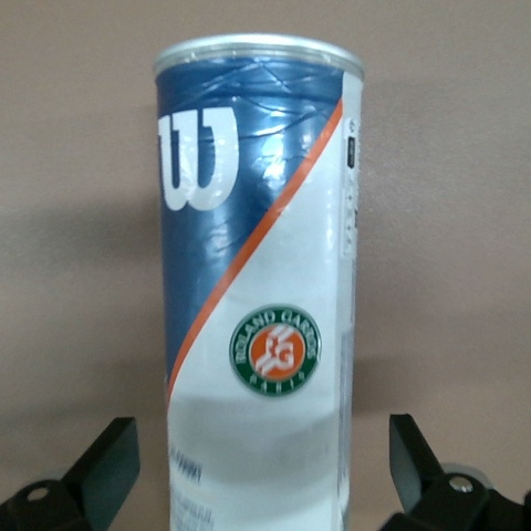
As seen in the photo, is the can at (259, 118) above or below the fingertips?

above

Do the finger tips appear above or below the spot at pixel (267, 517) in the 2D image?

above

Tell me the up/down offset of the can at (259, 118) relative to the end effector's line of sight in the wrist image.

10.5 centimeters up

